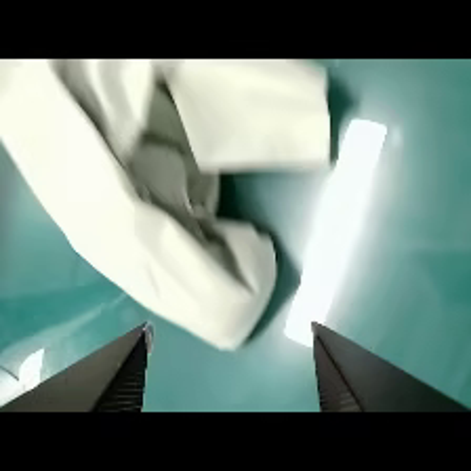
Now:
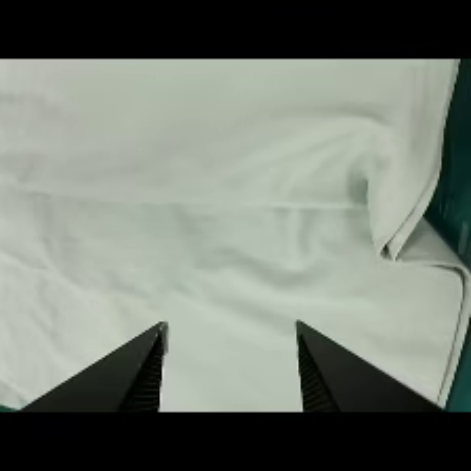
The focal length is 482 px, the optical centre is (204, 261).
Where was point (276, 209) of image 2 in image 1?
out of view
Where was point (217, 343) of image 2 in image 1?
[377, 277]
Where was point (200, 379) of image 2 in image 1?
[342, 321]
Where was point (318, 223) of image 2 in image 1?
out of view
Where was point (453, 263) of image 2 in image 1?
out of view
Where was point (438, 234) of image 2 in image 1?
out of view
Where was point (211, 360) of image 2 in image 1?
[362, 298]
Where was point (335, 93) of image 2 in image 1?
out of view
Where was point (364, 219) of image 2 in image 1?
out of view
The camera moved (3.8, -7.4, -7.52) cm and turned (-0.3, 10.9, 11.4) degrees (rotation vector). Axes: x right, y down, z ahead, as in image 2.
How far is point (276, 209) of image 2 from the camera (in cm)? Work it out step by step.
Match in image 1: out of view, so can't triangulate
Depth ≈ 34.4 cm
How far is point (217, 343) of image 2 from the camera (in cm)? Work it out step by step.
Match in image 1: (377, 277)
Lens distortion: small
Without the rotation = (377, 277) rotated by (0.3, -10.9, -11.4) degrees = (279, 250)
Disparity in y = 250 − 343 = -93 px
Pixels from centre = 250 − 261 = -11 px
Depth = (focal length × move down − pixels from centre × move ahead) / disparity = (482 × (-7.4) − (-11) × (-7.52)) / (-93) = (-3566.8 − 82.72) / (-93) = -3649.52 / (-93) = 39.2 cm
